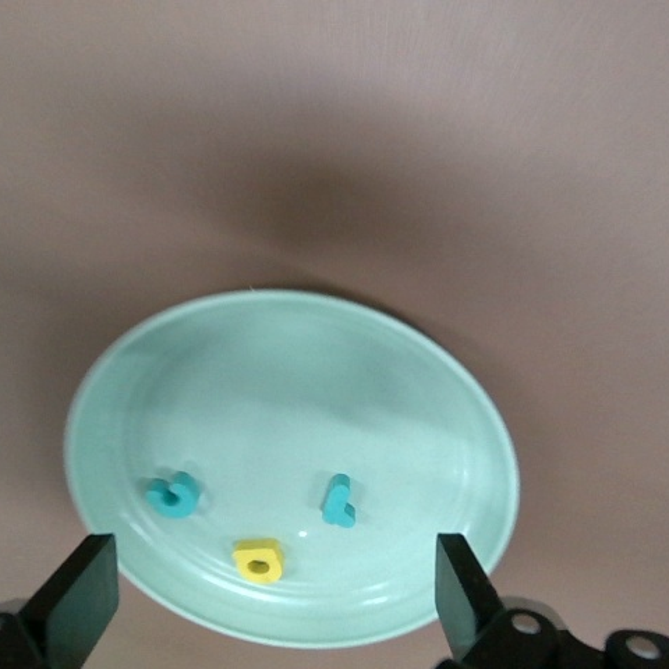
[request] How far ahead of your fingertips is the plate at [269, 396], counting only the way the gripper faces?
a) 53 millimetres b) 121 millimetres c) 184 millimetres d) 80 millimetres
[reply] d) 80 millimetres
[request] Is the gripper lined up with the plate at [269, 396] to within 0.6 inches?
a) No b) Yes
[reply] a) No
